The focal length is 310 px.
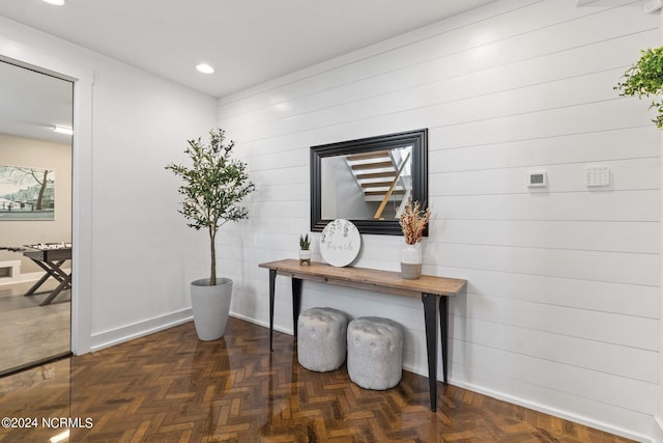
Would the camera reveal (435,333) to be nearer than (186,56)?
Yes

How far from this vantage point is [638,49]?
1.74m

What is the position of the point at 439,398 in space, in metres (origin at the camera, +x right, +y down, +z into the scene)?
(0.76, 1.24, 2.16)

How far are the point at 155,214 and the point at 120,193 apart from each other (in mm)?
401

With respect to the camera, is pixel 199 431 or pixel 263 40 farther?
pixel 263 40

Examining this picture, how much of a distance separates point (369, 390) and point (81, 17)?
3.58 meters

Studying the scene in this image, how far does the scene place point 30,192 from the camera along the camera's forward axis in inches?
101

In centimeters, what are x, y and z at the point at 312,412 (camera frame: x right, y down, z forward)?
(-12, 124, 199)

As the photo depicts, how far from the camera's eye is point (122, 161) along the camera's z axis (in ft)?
10.1

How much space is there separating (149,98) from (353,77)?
2.21m

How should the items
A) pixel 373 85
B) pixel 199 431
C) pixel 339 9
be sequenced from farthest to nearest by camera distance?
pixel 373 85, pixel 339 9, pixel 199 431

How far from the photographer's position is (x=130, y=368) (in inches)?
100.0

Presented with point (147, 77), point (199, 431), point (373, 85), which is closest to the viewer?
point (199, 431)

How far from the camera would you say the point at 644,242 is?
5.67ft

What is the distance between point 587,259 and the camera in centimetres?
188

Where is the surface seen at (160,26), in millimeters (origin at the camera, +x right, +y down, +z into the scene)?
(-1389, -1578, 2492)

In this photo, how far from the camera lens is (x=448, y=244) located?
2.36 meters

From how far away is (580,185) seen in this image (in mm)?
1891

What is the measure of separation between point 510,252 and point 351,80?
6.51 ft

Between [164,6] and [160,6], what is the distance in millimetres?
30

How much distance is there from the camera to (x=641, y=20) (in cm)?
175

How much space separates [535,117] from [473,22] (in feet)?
2.82

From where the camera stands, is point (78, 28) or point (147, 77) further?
point (147, 77)
